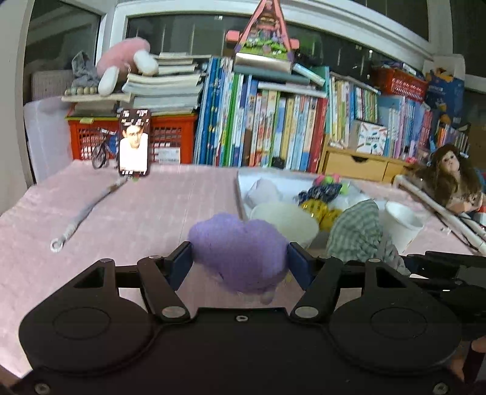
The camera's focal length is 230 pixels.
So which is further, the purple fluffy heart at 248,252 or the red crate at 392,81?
The red crate is further.

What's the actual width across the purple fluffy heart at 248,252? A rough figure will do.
0.06 metres wide.

